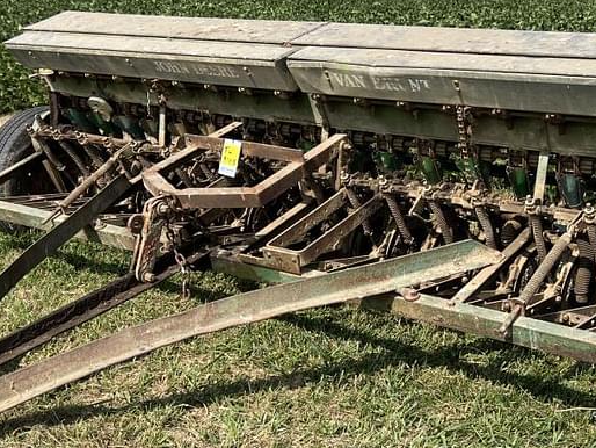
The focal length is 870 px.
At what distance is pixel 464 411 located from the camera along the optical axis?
368cm

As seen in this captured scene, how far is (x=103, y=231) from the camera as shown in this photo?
13.7 feet

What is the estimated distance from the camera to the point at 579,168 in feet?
11.9

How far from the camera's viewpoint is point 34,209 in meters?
4.57

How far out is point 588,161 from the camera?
11.9 ft

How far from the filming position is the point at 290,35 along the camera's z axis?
14.4ft

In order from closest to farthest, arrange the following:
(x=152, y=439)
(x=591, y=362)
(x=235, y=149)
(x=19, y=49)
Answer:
(x=591, y=362), (x=152, y=439), (x=235, y=149), (x=19, y=49)

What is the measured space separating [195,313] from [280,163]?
1438mm

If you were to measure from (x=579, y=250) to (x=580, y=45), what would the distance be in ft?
2.73

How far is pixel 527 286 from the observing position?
3264 millimetres

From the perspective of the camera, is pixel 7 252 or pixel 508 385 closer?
pixel 508 385

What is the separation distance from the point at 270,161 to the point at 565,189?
158 centimetres

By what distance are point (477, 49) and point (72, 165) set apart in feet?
9.21

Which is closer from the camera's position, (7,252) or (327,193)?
(327,193)

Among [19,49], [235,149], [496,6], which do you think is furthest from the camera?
[496,6]

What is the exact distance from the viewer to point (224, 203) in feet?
11.8

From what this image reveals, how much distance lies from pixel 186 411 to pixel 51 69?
2.38 metres

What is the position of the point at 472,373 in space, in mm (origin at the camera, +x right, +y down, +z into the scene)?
(815, 695, 4016)

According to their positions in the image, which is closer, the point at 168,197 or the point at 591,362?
the point at 591,362

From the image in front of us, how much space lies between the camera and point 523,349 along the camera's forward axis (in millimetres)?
4290

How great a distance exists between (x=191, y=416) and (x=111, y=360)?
66cm

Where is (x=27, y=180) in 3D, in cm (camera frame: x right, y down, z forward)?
(-170, -27, 555)

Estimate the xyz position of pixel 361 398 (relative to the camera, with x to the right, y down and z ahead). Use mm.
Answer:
(277, 763, 3774)
